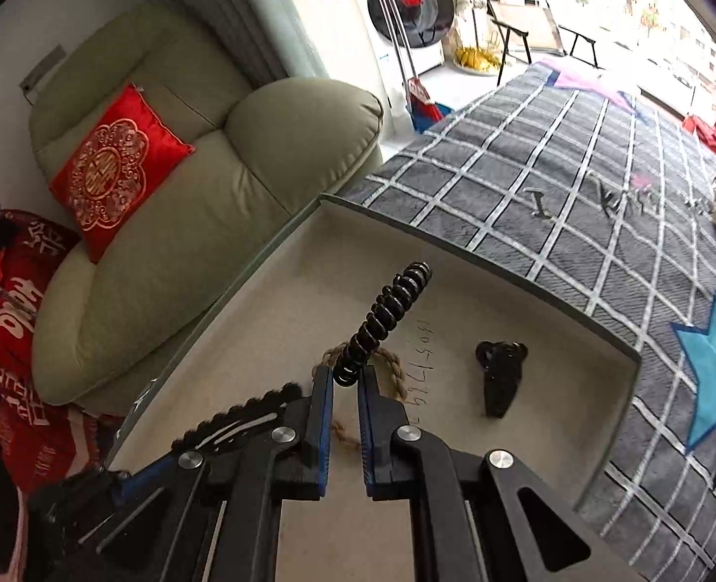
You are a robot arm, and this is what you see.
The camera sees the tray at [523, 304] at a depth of 130 mm.
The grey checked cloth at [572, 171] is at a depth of 188 mm.
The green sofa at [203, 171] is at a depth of 495 mm.
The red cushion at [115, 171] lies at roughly 534 mm from the camera.
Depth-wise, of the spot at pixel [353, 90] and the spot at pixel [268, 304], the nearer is the spot at pixel [268, 304].
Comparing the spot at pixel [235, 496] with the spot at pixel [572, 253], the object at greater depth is the spot at pixel [572, 253].
